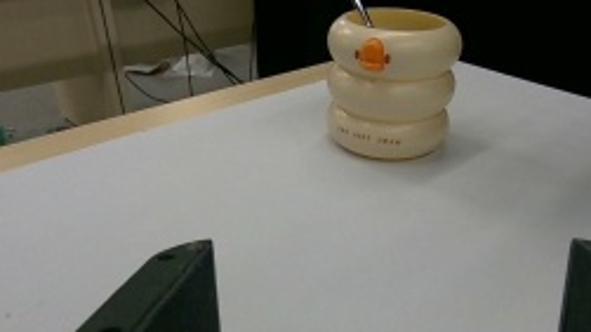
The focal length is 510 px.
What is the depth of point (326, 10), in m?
1.364
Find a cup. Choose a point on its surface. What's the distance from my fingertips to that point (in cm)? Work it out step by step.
Where the fingertips would meet: pixel (394, 269), depth ≈ 11.4 cm
Cup: pixel (389, 76), depth ≈ 36.8 cm
Ahead = object depth − fingertip depth = 36.8 − 11.4 = 25.4 cm
Right of the fingertips ≈ 1.8 cm
Down from the fingertips ≈ -12.2 cm
Distance = √(ahead² + right² + down²) = √(25.4² + 1.8² + (-12.2)²) = 28.2 cm
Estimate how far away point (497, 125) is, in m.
0.486
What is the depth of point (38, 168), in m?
0.377
